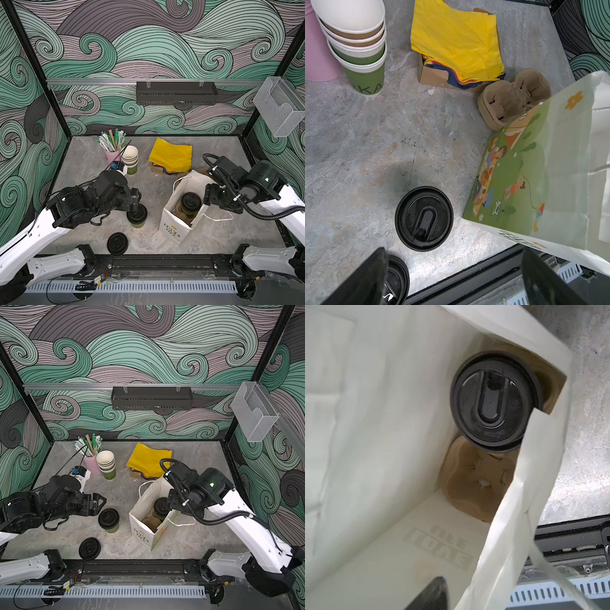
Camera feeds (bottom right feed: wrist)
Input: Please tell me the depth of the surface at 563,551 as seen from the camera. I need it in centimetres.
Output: That's 35.3 centimetres.
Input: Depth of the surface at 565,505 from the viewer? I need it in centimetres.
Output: The surface at 565,505 sits about 33.6 centimetres away.
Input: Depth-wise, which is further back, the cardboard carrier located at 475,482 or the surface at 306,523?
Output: That's the cardboard carrier located at 475,482.
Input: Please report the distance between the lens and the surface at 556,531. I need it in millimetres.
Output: It's about 353 millimetres away.
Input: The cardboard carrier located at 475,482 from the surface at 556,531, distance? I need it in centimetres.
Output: Straight line: 14.6 centimetres.
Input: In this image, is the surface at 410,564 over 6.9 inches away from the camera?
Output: yes
